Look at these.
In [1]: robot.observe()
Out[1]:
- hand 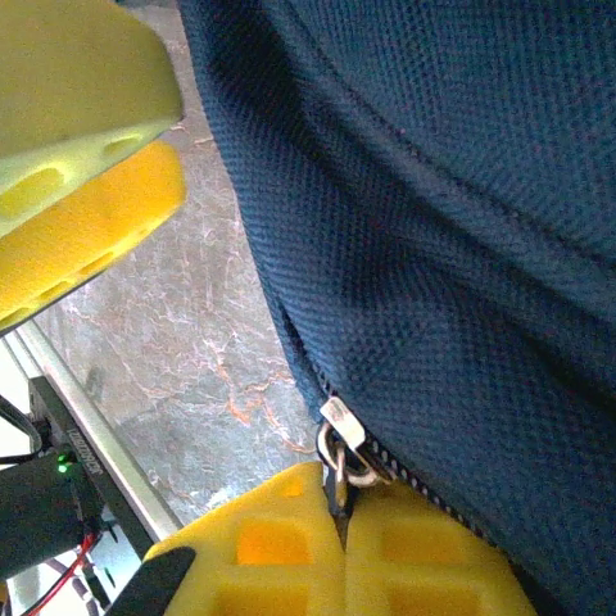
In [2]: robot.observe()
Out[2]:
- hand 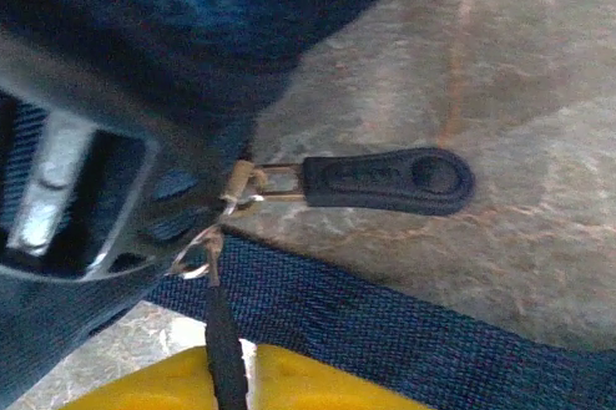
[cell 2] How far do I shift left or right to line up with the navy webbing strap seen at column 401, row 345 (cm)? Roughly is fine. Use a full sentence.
The lateral shift required before the jaws line up with the navy webbing strap seen at column 401, row 345 is 3 cm right.

